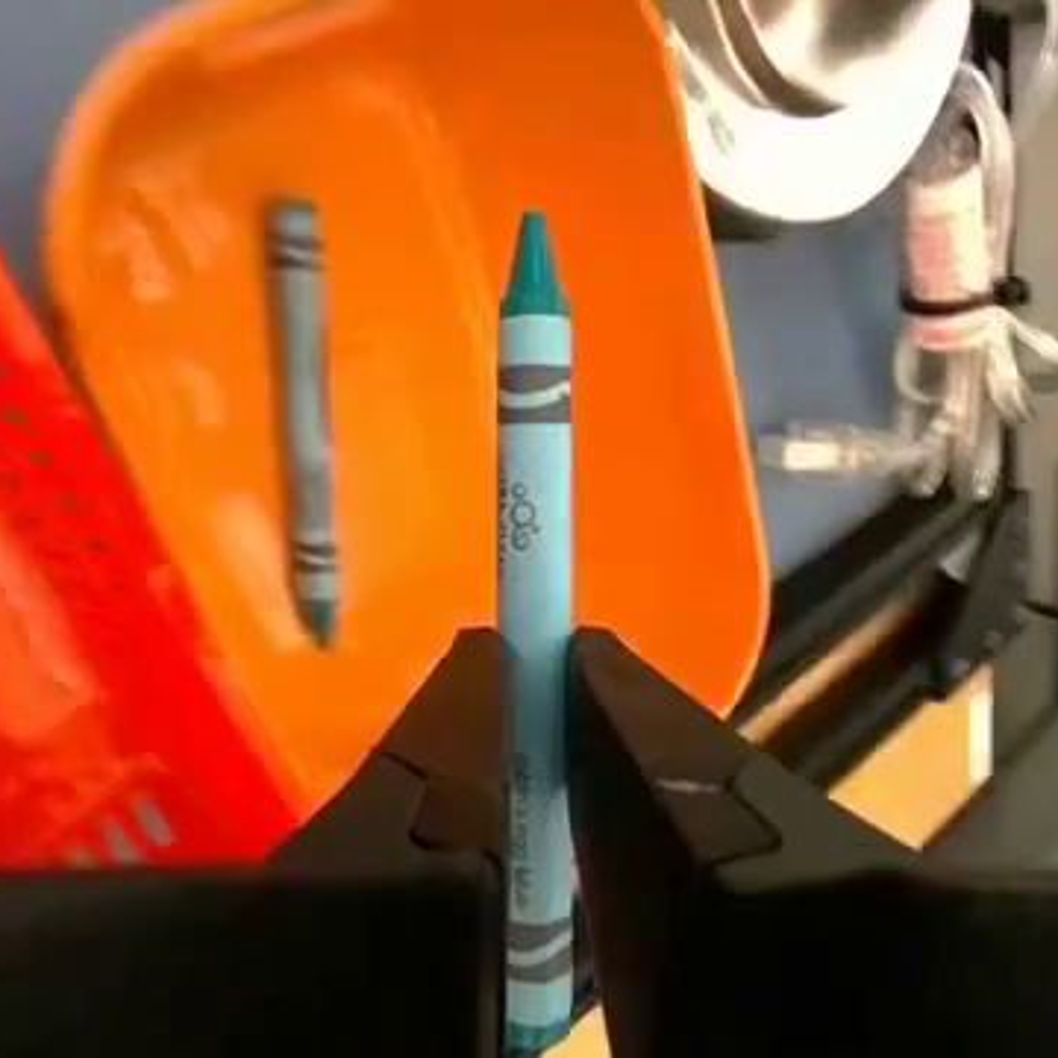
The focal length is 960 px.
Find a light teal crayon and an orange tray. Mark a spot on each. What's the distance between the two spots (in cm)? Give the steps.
Light teal crayon: at (292, 216), depth ≈ 18.0 cm
Orange tray: at (442, 116), depth ≈ 18.9 cm
Difference across the image ≈ 3.6 cm
Depth difference = 18.9 − 18.0 = 0.9 cm
Distance = √(difference across the image² + depth difference²) = √(3.6² + 0.9²) = 3.7 cm
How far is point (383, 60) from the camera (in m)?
0.178
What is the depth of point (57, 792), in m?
0.183
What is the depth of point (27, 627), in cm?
17.3
